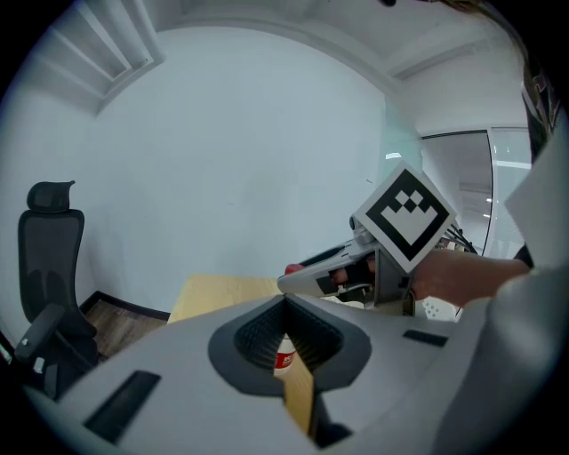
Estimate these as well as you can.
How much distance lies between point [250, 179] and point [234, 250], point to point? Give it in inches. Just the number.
17.6
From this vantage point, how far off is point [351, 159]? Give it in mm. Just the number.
906
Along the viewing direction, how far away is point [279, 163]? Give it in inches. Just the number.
30.5
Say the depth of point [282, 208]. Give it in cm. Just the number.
84.4
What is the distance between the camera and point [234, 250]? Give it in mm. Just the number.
815
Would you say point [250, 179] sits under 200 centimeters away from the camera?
yes
